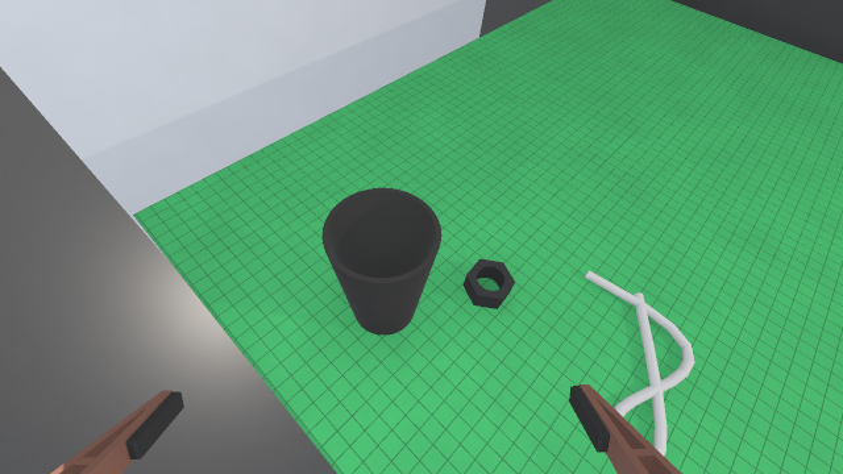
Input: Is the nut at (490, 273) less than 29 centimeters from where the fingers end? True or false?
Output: True
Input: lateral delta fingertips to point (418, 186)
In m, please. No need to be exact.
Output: 0.01 meters right
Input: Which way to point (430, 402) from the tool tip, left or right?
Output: Right
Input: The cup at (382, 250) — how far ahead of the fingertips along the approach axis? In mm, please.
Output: Approx. 181 millimeters
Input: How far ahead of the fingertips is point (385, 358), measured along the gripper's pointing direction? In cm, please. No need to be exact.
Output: Approx. 16 centimeters
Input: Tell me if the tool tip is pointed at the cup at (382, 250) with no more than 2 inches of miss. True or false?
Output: True
